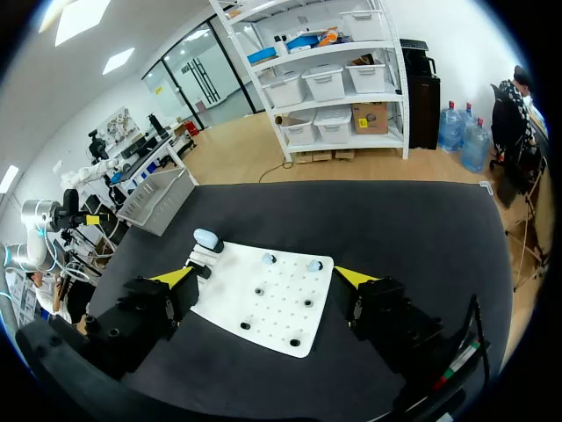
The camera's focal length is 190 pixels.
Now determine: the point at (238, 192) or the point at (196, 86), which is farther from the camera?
That's the point at (196, 86).

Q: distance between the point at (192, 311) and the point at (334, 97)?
approx 145.4 centimeters

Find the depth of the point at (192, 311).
Estimated at 28.8 centimeters.

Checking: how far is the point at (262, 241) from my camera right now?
That's 35.1 centimeters.

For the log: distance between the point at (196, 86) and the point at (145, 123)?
Close to 172.5 centimeters.

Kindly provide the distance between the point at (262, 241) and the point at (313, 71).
Around 137.6 centimeters, point to point.

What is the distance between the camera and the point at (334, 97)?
Its depth is about 114.6 centimeters.

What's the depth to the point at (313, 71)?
About 112.3 centimeters.

